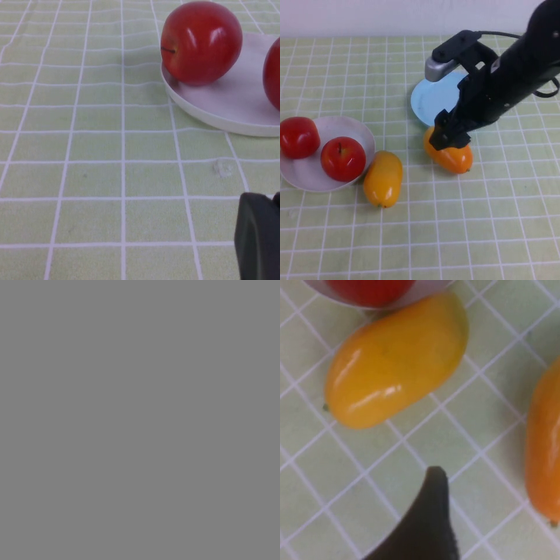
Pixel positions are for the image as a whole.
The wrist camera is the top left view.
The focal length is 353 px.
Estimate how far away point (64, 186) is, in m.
0.275
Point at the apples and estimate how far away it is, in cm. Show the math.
Pixel: (201, 41)
Opposite edges: (160, 43), (242, 43)
Span in pixels = 242 - 160 = 82 px
True span ≈ 7.9 cm
Distance from the camera = focal length · true span / span in pixels = 353 · 7.9 / 82 = 34.0 cm
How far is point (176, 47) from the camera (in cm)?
34.2
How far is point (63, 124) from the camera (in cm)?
33.1
